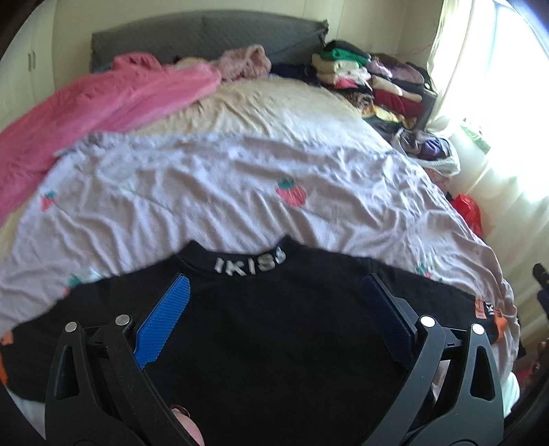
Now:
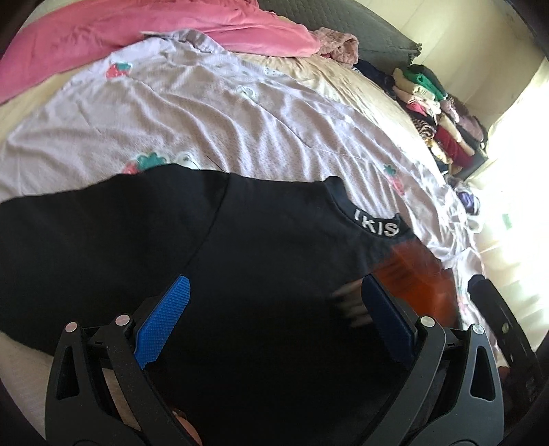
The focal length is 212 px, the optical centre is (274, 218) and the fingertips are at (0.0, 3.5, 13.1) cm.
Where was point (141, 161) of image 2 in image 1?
[70, 283]
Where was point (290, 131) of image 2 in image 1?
[160, 207]
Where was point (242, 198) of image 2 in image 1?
[119, 292]
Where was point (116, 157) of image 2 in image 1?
[58, 284]
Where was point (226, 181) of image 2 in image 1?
[108, 285]
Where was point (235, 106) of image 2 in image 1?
[118, 206]
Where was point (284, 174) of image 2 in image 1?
[155, 253]
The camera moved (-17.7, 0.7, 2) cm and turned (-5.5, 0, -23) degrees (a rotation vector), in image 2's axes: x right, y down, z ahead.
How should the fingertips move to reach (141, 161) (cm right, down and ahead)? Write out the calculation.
Match in image 1: (70, 283)
Lens distortion: too large to triangulate
Depth ≈ 16.7 cm
Right of the camera ≈ -12.6 cm
Down from the camera ≈ -5.4 cm
Offset = (right, down, depth) − fingertips = (-12.6, -5.4, 16.7) − (0.0, 3.5, 13.1) = (-12.6, -8.9, 3.6) cm
Would closing now pinch that exact spot? no
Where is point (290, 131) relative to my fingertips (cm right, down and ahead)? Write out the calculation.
Match in image 1: (160, 207)
Lens distortion: too large to triangulate
Depth ≈ 27.5 cm
Right of the camera ≈ 2.3 cm
Down from the camera ≈ -12.1 cm
Offset = (right, down, depth) − fingertips = (2.3, -12.1, 27.5) − (0.0, 3.5, 13.1) = (2.3, -15.6, 14.4) cm
Would closing now pinch that exact spot? no
